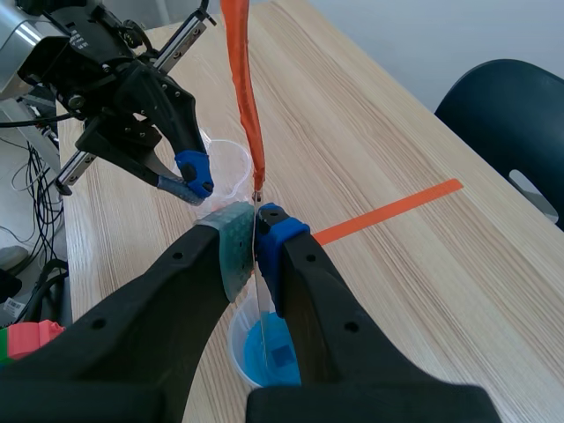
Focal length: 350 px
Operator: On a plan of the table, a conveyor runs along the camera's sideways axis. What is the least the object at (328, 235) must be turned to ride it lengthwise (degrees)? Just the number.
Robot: 23
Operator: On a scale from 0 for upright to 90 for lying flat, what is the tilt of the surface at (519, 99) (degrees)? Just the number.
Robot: 36
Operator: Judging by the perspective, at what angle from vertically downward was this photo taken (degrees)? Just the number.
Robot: 35
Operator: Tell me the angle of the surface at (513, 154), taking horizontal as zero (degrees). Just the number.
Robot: 85
